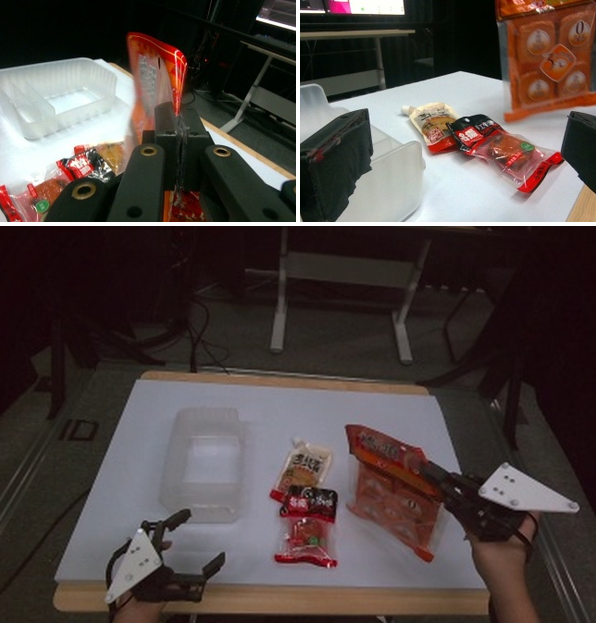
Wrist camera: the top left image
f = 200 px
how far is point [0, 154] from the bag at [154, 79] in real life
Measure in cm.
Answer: 36.4
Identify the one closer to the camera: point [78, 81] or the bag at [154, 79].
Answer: bag at [154, 79]
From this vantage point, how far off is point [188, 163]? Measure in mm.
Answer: 79
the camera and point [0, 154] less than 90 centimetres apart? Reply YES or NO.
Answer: YES
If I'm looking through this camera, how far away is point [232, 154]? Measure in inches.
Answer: 2.7
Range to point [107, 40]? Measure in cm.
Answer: 157.2
